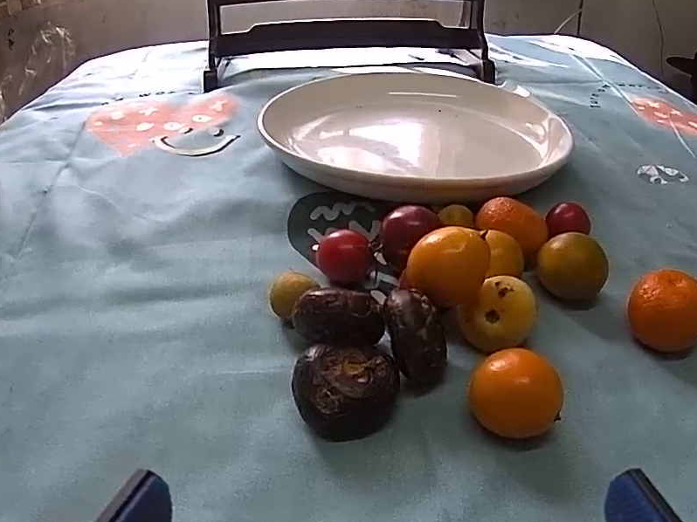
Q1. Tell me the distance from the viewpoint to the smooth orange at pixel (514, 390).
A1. Roughly 20.7 cm from the viewpoint.

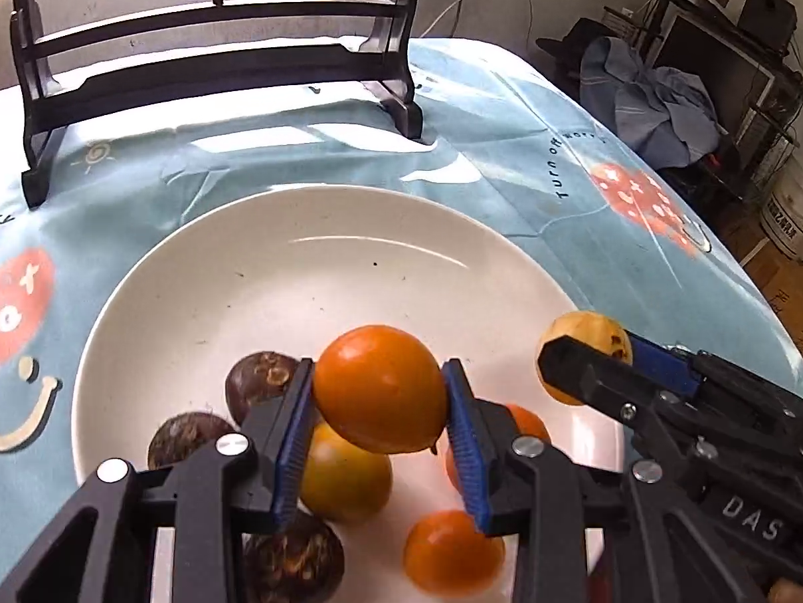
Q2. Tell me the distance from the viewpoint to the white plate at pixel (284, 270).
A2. Roughly 22.7 cm from the viewpoint.

